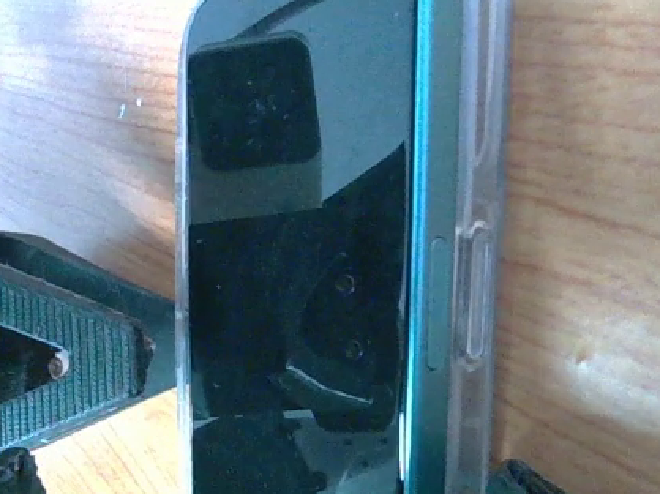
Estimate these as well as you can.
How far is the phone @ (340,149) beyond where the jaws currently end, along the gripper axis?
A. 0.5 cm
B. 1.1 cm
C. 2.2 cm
C

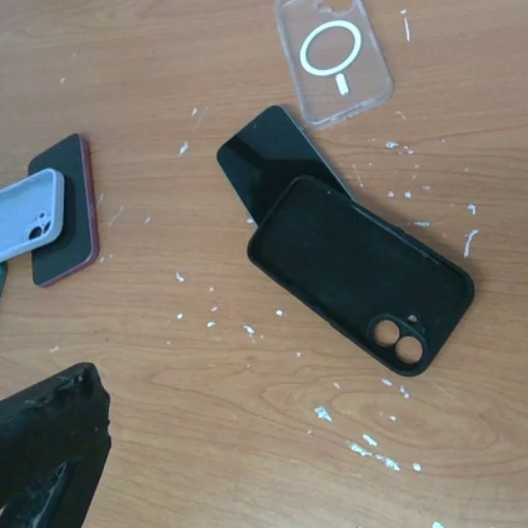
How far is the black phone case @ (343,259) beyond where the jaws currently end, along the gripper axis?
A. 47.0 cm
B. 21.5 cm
B

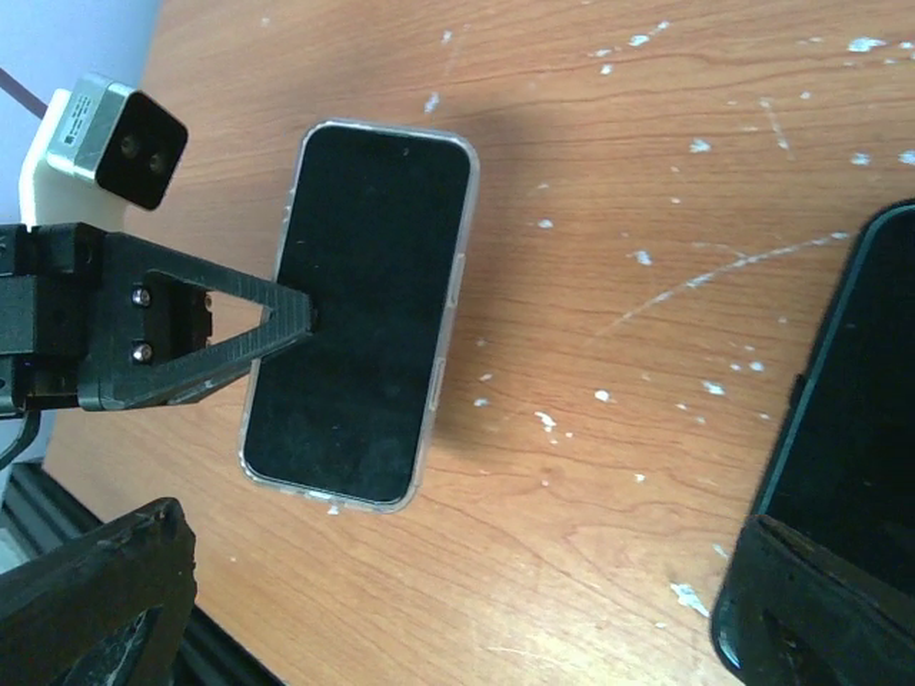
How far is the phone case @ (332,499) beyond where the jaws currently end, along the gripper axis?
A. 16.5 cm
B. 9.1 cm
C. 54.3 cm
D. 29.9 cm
B

